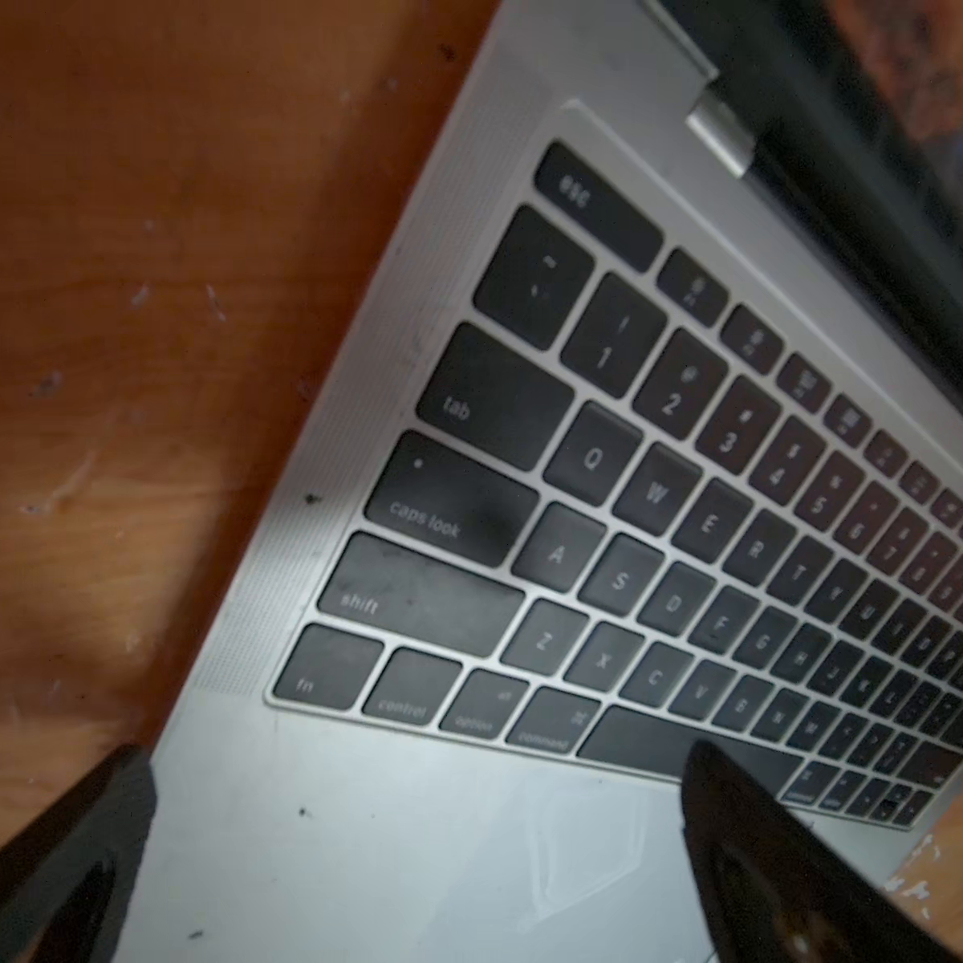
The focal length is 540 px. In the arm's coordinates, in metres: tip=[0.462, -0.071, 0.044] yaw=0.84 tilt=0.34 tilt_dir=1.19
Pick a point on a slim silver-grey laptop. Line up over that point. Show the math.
Slim silver-grey laptop: at (680, 493)
Where the gripper would land: (383, 702)
Gap right in the picture ≈ 0.066 m
Gap up in the picture ≈ 0.035 m
Picture right, in the arm's axes = (cos(yaw), sin(yaw)) = (cos(0.84), sin(0.84)) = (0.667, 0.745)
Picture up, in the arm's axes = (-sin(yaw), cos(yaw)) = (-0.745, 0.667)
Move = gap right × picture right + gap up × picture up = 0.066 × (0.667, 0.745) + 0.035 × (-0.745, 0.667) = (0.018, 0.073) m
Target = tip + move = (0.462, -0.071) + (0.018, 0.073) = (0.480, 0.002) m
Distance to move = √(0.018² + 0.073²) = 0.075 m
Already lined up (within 0.02 m)? 0.075 ≥ 0.02, so no
